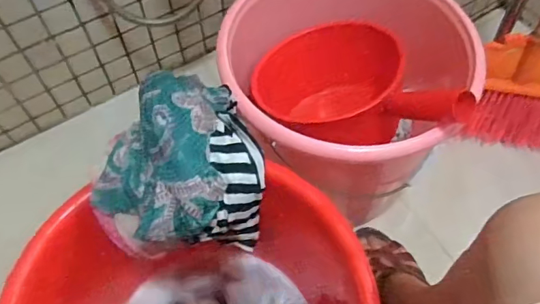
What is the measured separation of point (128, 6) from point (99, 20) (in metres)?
0.052

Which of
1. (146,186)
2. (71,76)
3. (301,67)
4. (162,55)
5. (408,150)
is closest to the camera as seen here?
(146,186)

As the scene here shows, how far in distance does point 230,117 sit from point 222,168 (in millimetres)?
60

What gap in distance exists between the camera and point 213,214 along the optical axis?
42.9 cm

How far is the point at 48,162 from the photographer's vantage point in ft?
2.718

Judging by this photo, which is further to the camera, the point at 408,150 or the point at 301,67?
the point at 301,67

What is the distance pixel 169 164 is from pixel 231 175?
0.067 meters

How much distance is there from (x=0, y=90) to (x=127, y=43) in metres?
0.218

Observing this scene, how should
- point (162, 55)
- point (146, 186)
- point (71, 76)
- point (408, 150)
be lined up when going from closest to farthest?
1. point (146, 186)
2. point (408, 150)
3. point (71, 76)
4. point (162, 55)

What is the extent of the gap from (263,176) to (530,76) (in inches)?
23.77

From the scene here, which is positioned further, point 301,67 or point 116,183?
point 301,67

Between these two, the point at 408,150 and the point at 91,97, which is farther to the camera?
the point at 91,97

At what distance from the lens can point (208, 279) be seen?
2.126ft

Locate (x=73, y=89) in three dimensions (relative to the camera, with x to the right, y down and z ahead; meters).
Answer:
(-0.350, -0.111, 0.842)

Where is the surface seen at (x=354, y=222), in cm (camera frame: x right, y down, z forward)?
(13.6, 11.3, 75.8)

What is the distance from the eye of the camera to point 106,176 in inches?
17.37

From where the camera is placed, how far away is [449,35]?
1.975ft

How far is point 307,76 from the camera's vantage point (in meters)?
0.731

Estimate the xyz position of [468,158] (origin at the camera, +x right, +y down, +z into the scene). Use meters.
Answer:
(0.383, 0.013, 0.913)

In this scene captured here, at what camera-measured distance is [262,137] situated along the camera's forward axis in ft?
1.745

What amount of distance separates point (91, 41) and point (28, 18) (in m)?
0.108

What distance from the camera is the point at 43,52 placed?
29.55 inches

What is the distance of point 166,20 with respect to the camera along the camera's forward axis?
0.844 meters
